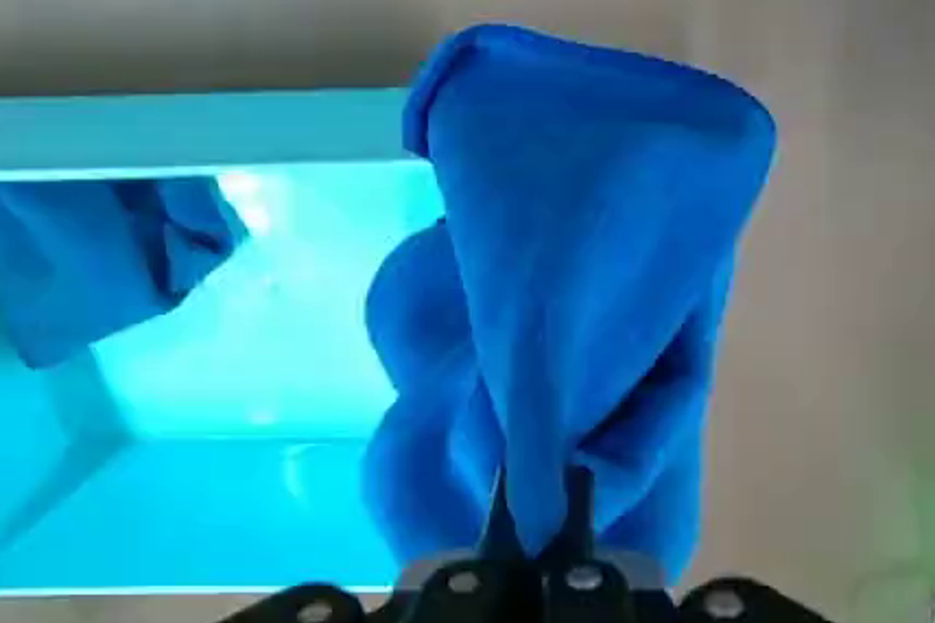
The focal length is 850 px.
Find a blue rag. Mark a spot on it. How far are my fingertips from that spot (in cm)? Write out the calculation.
Where the fingertips would meet: at (550, 501), depth: about 15.6 cm
Blue rag: at (542, 326), depth: about 14.8 cm
Ahead = object depth - fingertip depth = 14.8 - 15.6 = -0.8 cm
Right of the fingertips: about -0.1 cm
Down from the fingertips: about -3.3 cm
Total distance = sqrt(ahead^2 + right^2 + down^2) = sqrt((-0.8)^2 + (-0.1)^2 + (-3.3)^2) = 3.4 cm
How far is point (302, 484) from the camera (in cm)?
46.9
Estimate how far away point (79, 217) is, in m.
0.39
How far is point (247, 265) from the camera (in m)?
0.45
